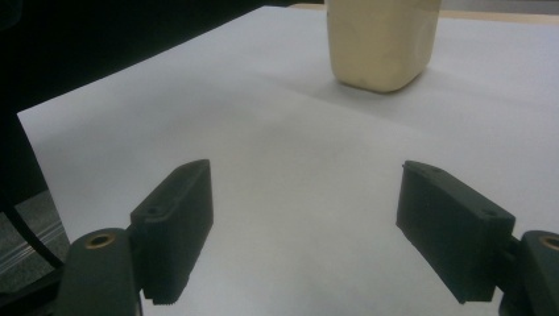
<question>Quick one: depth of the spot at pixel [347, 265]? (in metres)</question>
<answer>The spot at pixel [347, 265] sits about 0.160 m away.</answer>
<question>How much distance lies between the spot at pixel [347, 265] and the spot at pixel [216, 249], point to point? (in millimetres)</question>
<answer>Straight line: 82 mm.</answer>
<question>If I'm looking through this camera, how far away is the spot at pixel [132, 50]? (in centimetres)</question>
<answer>It's 113.0 cm away.</answer>
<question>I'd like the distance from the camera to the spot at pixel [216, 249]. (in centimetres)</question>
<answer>Estimated at 18.4 cm.</answer>
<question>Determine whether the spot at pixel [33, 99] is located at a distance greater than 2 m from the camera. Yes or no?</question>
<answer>No</answer>
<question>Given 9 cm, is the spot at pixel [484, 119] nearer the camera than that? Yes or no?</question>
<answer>No</answer>
